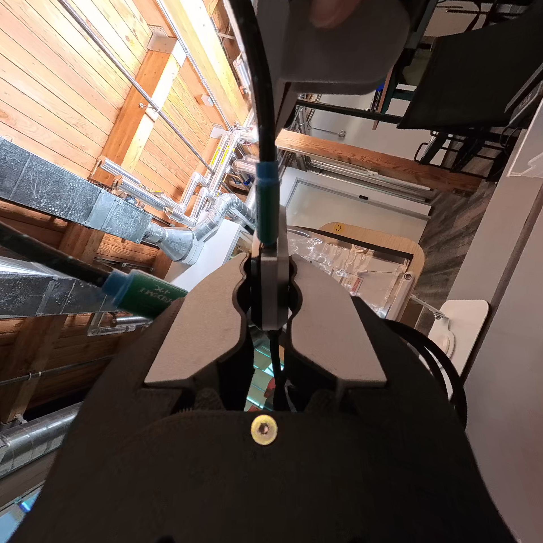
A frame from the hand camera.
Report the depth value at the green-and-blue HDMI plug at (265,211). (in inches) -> Approximately 3.7 in.
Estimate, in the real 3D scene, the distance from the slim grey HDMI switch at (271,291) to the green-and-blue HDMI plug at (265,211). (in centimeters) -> approx 3.5 cm
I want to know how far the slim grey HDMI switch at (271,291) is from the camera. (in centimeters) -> Looks like 10.4 cm.
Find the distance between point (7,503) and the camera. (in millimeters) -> Estimated at 2000 mm.
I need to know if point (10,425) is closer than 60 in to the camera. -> no
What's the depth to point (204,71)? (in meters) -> 2.410 m or so.
